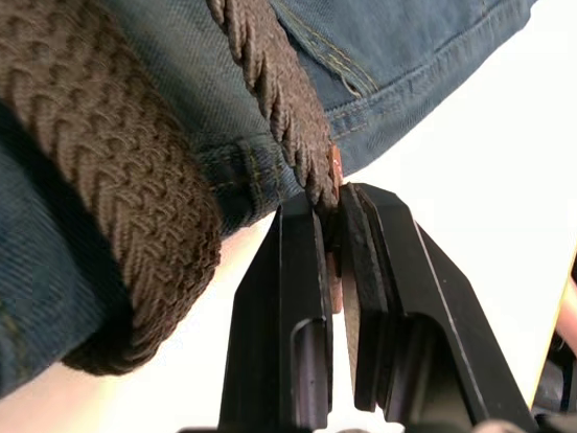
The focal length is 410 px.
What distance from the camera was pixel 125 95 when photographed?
8.6 centimetres

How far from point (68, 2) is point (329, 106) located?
0.322ft

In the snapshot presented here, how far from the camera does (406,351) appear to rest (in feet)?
0.203

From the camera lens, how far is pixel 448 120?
24.0cm

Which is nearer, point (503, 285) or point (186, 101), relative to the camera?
point (186, 101)

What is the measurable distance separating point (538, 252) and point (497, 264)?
8.1 cm

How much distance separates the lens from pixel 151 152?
3.37 inches

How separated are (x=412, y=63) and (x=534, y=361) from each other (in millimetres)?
275

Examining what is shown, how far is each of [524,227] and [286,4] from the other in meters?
0.263

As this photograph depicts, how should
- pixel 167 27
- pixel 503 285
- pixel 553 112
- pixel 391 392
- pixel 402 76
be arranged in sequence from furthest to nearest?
1. pixel 553 112
2. pixel 503 285
3. pixel 402 76
4. pixel 167 27
5. pixel 391 392

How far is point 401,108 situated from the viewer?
19.3cm

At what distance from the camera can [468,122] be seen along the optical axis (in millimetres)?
255

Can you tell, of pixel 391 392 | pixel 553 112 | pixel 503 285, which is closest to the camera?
pixel 391 392

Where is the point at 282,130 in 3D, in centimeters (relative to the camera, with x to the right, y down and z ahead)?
(-0.1, -1.5, 7.3)

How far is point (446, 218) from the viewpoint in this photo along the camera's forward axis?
0.240 meters

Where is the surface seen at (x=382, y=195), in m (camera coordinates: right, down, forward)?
(0.019, -0.004, 0.083)

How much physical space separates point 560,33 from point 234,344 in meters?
0.435

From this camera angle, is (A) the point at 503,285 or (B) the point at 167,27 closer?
(B) the point at 167,27

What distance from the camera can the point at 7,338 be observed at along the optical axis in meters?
0.074

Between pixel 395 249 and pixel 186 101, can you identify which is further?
pixel 186 101

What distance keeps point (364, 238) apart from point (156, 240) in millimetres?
41

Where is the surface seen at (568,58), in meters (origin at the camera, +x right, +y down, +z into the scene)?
(0.263, -0.149, 0.377)

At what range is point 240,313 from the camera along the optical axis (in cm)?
6.4
